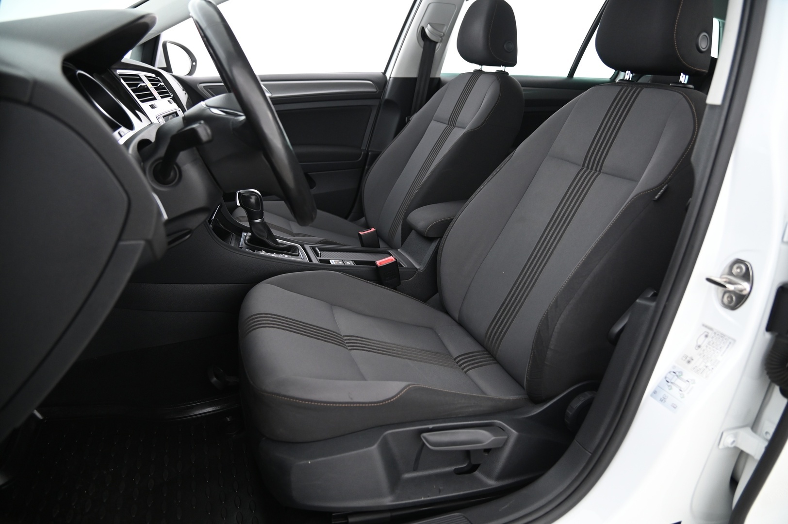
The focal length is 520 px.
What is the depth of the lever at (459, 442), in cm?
88.1
